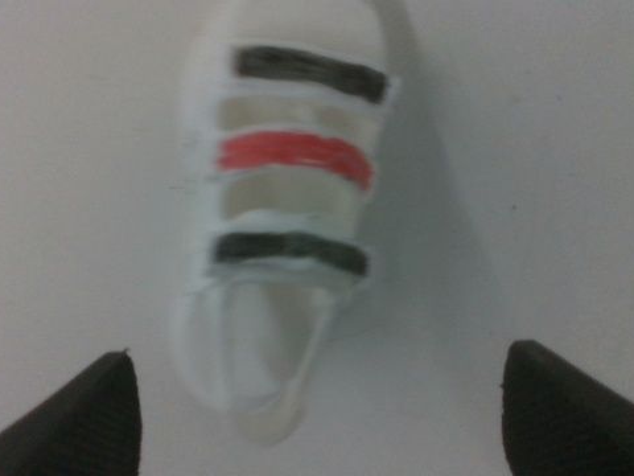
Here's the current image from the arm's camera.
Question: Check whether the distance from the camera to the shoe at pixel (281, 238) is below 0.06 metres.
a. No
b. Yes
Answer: a.

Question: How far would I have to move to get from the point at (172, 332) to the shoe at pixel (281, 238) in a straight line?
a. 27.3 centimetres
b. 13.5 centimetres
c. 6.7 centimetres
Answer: c.

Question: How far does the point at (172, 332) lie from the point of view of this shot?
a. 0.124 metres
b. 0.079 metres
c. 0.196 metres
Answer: c.

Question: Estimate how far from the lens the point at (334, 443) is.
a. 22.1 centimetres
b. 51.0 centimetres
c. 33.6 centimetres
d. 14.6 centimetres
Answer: a.

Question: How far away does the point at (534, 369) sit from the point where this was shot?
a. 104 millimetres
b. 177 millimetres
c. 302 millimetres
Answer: a.

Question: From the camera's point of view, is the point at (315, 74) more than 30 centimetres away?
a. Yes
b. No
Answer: b.

